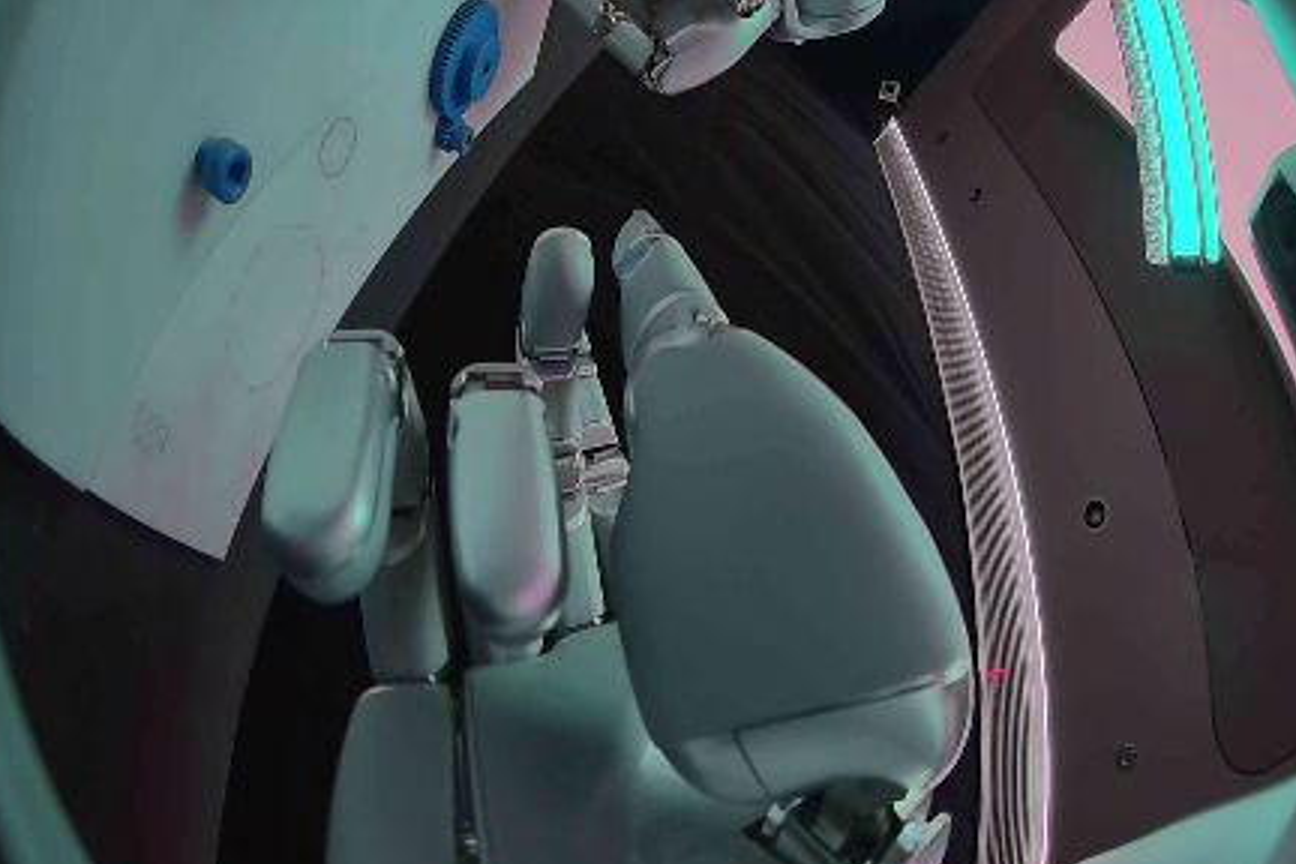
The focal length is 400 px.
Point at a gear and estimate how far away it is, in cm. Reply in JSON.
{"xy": [466, 55], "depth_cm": 18.8}
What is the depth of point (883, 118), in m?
2.589
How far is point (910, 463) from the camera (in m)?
1.228
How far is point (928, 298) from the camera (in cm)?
195.8
